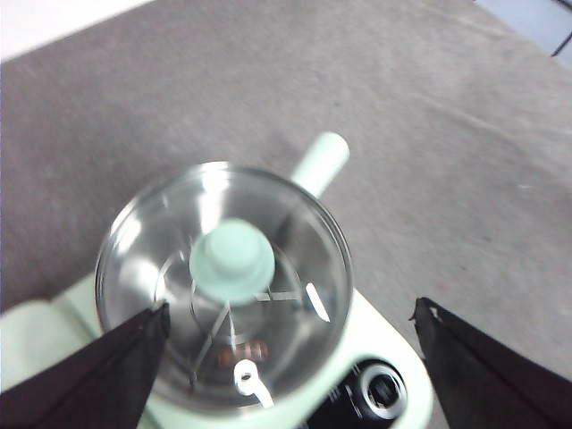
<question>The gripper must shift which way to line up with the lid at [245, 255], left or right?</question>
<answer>Left.</answer>
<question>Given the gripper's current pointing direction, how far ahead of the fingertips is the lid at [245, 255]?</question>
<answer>0.10 m.</answer>
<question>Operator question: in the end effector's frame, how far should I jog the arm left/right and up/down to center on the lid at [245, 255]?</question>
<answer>0.03 m left, then 0.03 m down.</answer>
